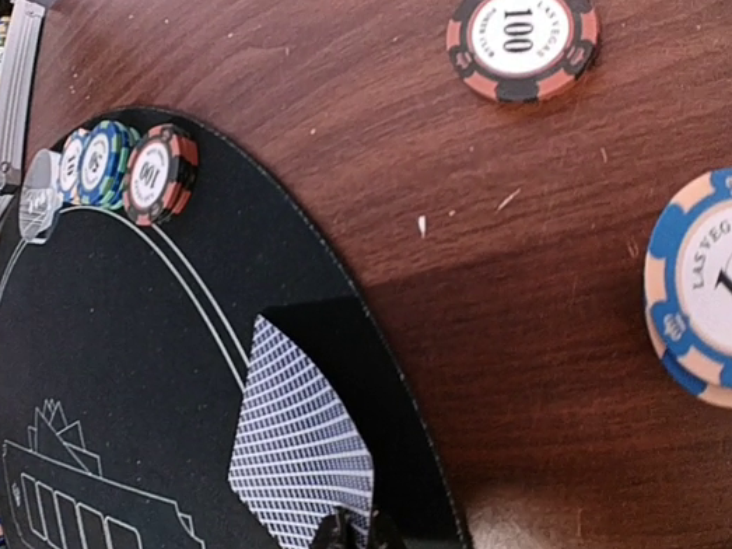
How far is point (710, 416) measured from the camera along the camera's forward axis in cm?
8.2

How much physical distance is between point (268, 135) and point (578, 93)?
3.91 inches

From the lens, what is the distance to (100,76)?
0.767 ft

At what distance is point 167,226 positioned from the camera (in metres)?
0.175

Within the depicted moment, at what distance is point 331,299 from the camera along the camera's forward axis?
5.21 inches

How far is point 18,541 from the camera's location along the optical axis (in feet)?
0.915

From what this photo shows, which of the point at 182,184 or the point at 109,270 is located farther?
the point at 109,270

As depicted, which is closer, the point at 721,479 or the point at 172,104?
the point at 721,479

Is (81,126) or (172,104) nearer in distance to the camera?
(172,104)

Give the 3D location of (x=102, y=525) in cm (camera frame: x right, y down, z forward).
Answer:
(-13.5, 13.0, 19.6)

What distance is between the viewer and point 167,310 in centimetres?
17.1

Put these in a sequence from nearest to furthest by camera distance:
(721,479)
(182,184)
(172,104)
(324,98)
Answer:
(721,479)
(324,98)
(182,184)
(172,104)

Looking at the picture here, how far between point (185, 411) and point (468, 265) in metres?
0.116

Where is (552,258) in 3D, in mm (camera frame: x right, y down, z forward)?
(43, -4, 105)

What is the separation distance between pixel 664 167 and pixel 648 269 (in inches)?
1.29

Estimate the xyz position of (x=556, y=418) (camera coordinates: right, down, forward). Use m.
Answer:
(0.044, 0.033, 0.101)

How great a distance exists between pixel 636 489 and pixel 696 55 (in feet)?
0.337

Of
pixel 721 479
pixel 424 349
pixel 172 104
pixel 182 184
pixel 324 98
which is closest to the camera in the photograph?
pixel 721 479

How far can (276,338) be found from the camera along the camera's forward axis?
13.8cm

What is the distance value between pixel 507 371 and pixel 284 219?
79 millimetres

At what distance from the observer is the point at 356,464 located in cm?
11.6

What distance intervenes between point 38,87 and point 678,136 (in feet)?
1.363

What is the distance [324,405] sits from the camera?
0.125 metres
